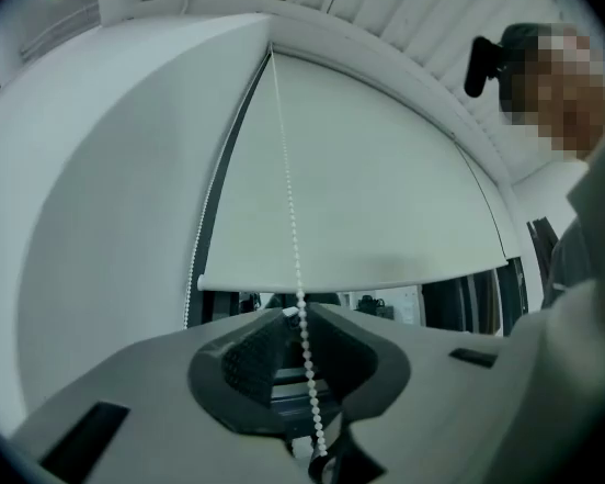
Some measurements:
Question: How far does the camera sit from point <229, 212>? (in cm) Return JSON.
Answer: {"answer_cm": 24.6}

Question: Which of point <395, 206> and point <235, 272> is the camera farther from? Return JSON.
Answer: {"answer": "point <395, 206>"}

Question: What distance separates point <337, 259> from the camera? (in cm) Return JSON.
Answer: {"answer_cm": 27.9}

Question: Distance, point <229, 212> to point <337, 259>? (in cm) Return JSON.
Answer: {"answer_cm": 19.4}

Question: What distance is point <385, 217> from the camera at? (in cm) Return JSON.
Answer: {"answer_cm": 35.2}

Question: Find the distance between point <385, 217> and point <252, 180>. (in cm) Return JSON.
Answer: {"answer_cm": 29.3}

Question: Am I right that point <252, 180> is closer to the camera than point <225, 290>, or not? Return JSON.
Answer: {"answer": false}

Question: Distance, point <235, 272> to point <225, 290>? (in cm) Return JSON.
Answer: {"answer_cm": 2.8}

